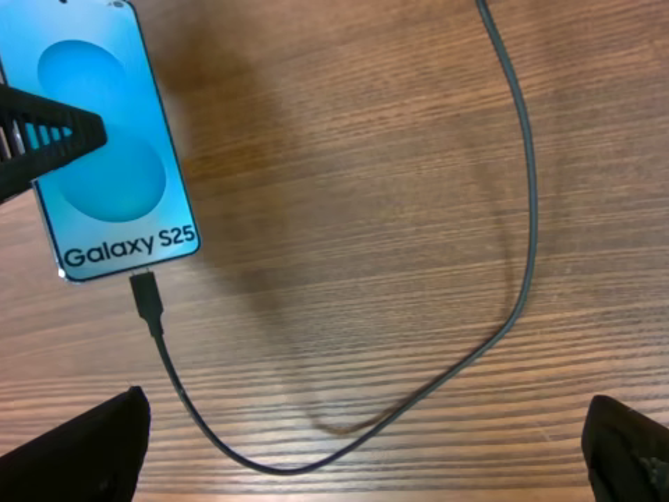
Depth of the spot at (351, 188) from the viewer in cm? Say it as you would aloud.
Twenty-seven centimetres

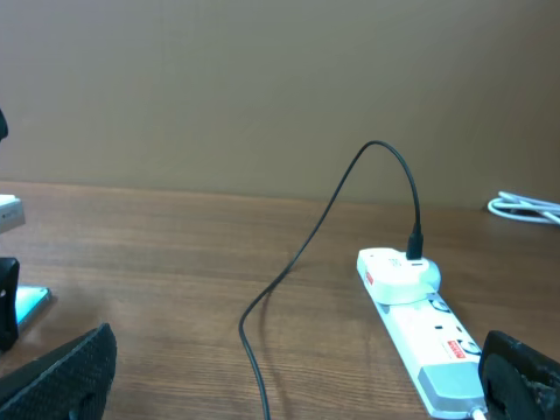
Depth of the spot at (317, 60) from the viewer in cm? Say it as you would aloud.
Fifty-five centimetres

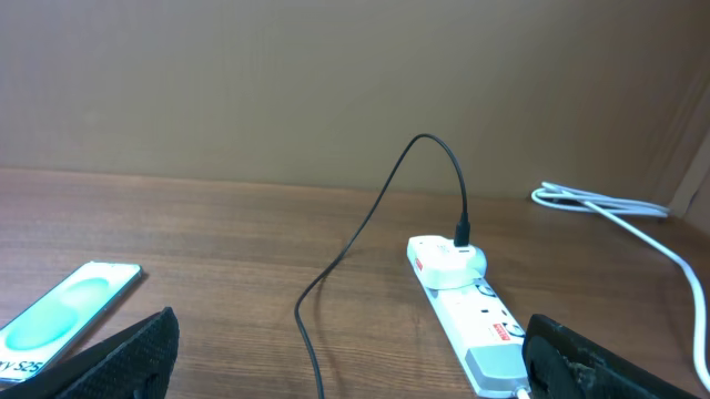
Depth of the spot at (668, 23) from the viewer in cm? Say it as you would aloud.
Fifty-one centimetres

